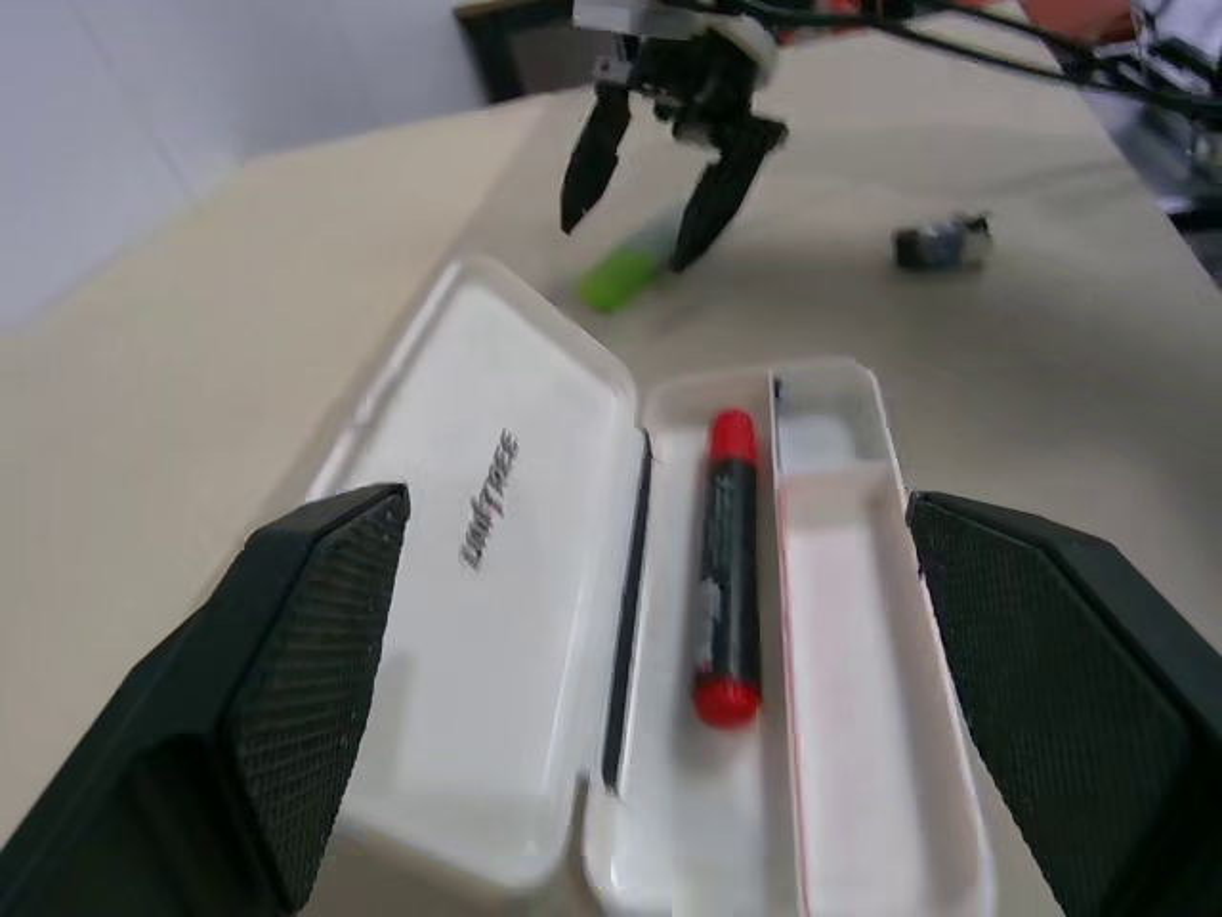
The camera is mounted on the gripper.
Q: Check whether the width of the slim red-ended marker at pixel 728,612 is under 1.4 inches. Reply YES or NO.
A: YES
